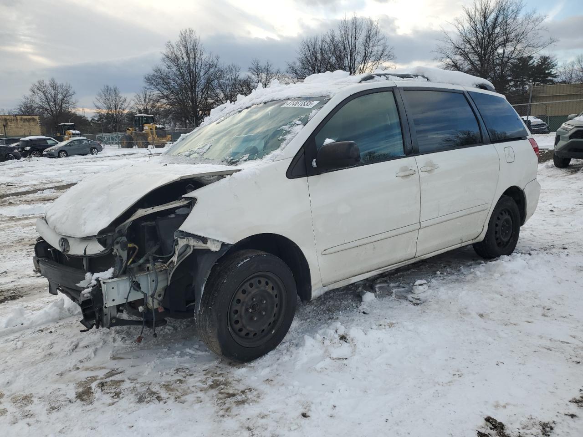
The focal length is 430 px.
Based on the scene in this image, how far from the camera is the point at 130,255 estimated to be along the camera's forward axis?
2746 millimetres

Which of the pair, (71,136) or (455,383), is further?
(71,136)

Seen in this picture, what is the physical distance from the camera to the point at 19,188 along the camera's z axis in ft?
45.8

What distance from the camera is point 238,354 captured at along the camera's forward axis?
2.83m

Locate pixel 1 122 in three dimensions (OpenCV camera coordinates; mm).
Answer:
(-39318, -12983, 58188)

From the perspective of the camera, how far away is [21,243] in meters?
6.88

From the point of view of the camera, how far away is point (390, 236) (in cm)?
352

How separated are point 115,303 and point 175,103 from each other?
53.1m

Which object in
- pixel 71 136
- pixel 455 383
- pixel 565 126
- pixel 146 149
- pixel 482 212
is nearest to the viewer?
pixel 455 383

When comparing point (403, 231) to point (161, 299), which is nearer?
point (161, 299)

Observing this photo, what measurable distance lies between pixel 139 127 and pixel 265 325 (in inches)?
1809

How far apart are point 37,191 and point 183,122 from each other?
4238 cm

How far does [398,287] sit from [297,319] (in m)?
1.20

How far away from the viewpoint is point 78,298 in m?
2.90

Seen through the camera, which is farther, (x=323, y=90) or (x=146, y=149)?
(x=146, y=149)

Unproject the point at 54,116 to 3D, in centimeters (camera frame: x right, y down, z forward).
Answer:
(-3854, -1658, 7000)

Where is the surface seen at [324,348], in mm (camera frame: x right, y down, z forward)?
(237, 920, 3041)

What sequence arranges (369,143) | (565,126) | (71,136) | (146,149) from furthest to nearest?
(71,136) > (146,149) > (565,126) > (369,143)

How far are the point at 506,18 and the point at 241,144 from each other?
4309 centimetres

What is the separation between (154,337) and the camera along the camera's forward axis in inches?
134

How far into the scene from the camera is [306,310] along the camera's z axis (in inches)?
147

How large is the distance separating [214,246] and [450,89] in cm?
300

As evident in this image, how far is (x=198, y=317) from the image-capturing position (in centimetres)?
271
